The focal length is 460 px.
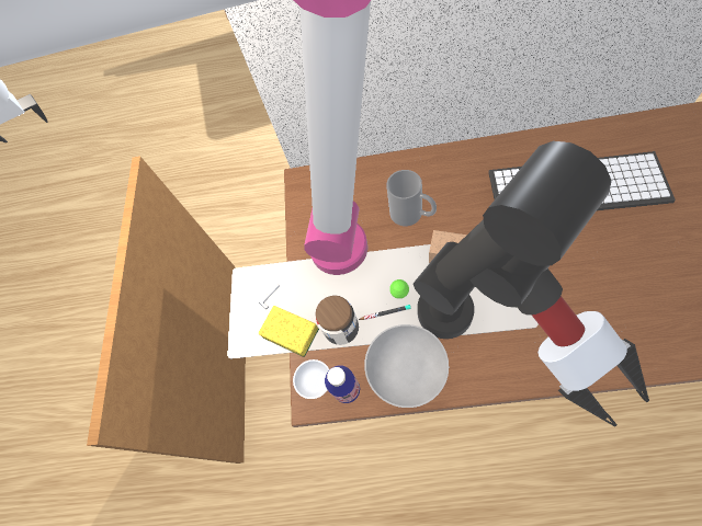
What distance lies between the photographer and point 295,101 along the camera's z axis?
42.32 inches

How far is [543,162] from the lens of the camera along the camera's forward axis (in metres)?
0.435

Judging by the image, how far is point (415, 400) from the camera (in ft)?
2.758

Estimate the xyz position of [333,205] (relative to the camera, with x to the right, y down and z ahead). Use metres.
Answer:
(-0.029, -0.099, 0.787)

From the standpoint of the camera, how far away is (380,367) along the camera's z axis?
2.906 feet

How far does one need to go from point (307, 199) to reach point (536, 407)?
37.10 inches

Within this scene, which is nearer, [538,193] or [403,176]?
[538,193]

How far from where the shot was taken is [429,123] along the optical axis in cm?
118.0

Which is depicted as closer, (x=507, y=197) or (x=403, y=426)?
(x=507, y=197)

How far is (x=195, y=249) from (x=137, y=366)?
0.446 m

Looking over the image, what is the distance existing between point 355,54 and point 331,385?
1.731 ft

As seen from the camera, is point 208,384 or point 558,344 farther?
point 208,384

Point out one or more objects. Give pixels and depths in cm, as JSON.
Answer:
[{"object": "sponge", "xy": [289, 331], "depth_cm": 91.9}, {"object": "ball", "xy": [399, 288], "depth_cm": 92.0}, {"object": "bowl", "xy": [406, 366], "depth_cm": 88.5}, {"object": "bottle", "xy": [342, 384], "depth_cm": 78.8}]

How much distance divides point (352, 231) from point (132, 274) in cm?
47.9

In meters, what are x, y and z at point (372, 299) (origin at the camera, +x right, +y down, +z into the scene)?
(0.045, 0.077, 0.960)

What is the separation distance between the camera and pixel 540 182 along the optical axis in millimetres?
420

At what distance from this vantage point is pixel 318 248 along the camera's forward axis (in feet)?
2.985

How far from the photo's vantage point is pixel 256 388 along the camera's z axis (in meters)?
1.541
